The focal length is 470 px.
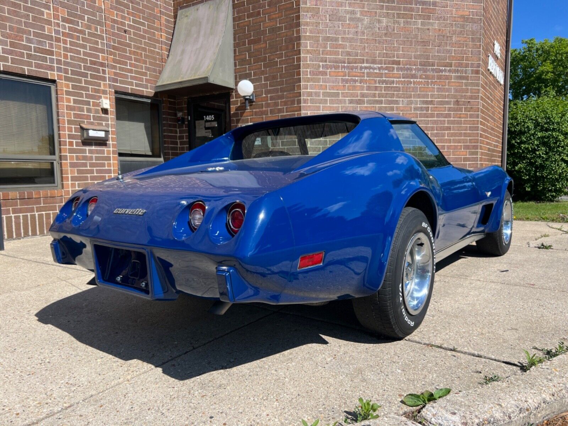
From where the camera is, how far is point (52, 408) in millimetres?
2029

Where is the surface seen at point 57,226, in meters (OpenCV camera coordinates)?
(-1.34, 0.08, 2.77)

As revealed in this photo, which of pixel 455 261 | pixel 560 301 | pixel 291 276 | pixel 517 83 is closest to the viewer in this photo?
pixel 291 276

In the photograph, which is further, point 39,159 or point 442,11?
point 442,11

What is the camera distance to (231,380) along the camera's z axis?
224cm

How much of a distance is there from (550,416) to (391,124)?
194 cm

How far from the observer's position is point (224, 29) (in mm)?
8508

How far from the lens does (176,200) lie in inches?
88.3

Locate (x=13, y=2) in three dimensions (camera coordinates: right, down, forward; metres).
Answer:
(-3.71, -2.88, 6.44)

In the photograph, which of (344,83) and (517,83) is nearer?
(344,83)

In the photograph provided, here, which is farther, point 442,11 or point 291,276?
point 442,11

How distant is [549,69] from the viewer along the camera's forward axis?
3728 centimetres

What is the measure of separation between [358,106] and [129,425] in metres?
7.29

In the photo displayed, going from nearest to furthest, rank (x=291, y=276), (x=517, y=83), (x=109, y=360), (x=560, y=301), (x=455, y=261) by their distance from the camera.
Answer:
(x=291, y=276) → (x=109, y=360) → (x=560, y=301) → (x=455, y=261) → (x=517, y=83)

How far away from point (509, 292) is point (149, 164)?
7.00 metres

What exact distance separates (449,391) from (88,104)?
279 inches

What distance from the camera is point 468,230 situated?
4008mm

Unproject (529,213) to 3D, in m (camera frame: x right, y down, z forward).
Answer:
(4.81, 0.02, 9.21)

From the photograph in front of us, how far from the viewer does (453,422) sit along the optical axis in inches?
68.4

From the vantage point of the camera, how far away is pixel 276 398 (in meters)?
2.06

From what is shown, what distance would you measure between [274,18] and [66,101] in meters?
3.76

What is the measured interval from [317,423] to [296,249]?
0.70m

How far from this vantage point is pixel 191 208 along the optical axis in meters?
2.19
